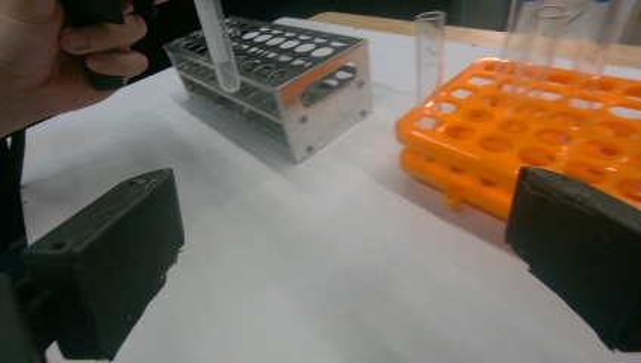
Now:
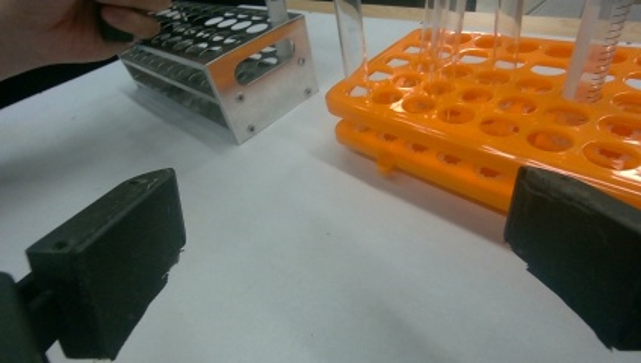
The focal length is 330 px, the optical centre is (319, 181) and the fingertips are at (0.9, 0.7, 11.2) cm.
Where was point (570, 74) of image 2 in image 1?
out of view
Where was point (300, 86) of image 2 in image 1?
[356, 108]
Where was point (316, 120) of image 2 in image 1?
[375, 143]
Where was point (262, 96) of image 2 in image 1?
[322, 117]
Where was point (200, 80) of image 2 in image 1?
[261, 98]
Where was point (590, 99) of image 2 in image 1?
out of view
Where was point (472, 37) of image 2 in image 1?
[543, 70]
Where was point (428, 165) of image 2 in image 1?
[498, 201]
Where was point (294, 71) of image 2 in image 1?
[352, 94]
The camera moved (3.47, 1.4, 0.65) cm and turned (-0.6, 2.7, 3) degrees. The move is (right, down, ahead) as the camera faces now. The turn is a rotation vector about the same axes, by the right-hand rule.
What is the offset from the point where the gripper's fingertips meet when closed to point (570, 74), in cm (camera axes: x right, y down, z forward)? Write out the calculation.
Same point in image 1: out of view, so can't triangulate
Depth by eye ≈ 16.4 cm
Right of the camera ≈ 12.6 cm
Down from the camera ≈ -5.4 cm
From the fingertips = (right, down, depth) - fingertips = (12.6, -5.4, 16.4) - (0.9, 0.7, 11.2) = (11.7, -6.1, 5.2) cm
Between the fingers? no
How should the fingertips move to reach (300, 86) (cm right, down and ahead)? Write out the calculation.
Same point in image 1: (356, 108)
Lens distortion: small
Without the rotation = (356, 108) rotated by (0.6, -2.7, -3) degrees = (336, 103)
Parallax in x = 336 - 300 = 36 px
Pixels from centre = 336 - 319 = 17 px
Depth = (focal length × move right - pixels from centre × move ahead) / parallax = (330 × 3.47 - 17 × 0.65) / 36 = (1145.1 - 11.05) / 36 = 1134.05 / 36 = 31.5 cm
Right of the camera = (x - centre x) × depth / focal length = (300 - 319) × 31.5 / 330 = -1.8 cm
Down from the camera = (y - centre y) × depth / focal length = (86 - 181) × 31.5 / 330 = -9.1 cm
From the fingertips = (right, down, depth) - fingertips = (-1.8, -9.1, 31.5) - (0.9, 0.7, 11.2) = (-2.7, -9.8, 20.3) cm
Between the fingers? no
